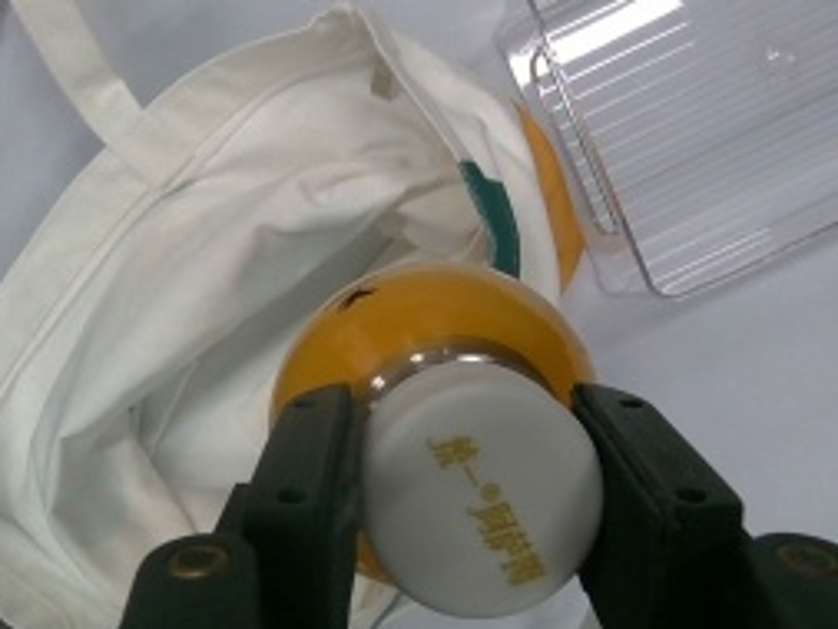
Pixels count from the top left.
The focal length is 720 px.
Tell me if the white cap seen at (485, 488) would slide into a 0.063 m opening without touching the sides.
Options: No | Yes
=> Yes
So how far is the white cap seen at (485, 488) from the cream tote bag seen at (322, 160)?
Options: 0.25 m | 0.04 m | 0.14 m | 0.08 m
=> 0.25 m
